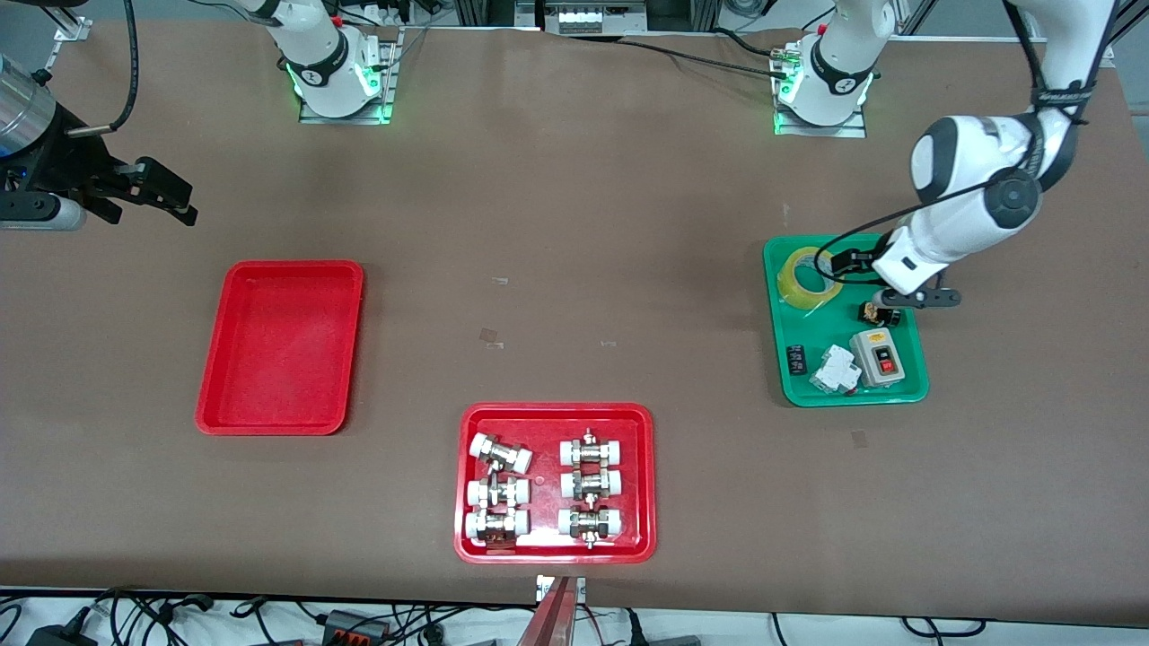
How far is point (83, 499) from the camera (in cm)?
101.1
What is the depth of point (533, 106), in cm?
126.9
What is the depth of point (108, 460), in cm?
103.7
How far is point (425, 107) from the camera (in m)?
1.28
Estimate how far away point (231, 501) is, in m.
1.01
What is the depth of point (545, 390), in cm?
107.8
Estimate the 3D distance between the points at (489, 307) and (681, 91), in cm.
64.6
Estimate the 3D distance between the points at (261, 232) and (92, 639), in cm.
75.2
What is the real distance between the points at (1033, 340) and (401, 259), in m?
1.23
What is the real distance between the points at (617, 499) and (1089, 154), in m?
1.24
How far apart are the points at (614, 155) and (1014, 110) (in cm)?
88.6
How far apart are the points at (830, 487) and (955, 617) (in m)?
0.27
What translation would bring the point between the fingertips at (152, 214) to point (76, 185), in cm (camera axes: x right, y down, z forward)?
1.6, -0.6, -12.2
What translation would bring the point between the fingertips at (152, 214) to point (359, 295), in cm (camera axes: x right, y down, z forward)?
8.1, 7.4, 43.9
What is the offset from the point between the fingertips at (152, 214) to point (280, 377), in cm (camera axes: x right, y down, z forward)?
-5.0, 22.7, 39.7
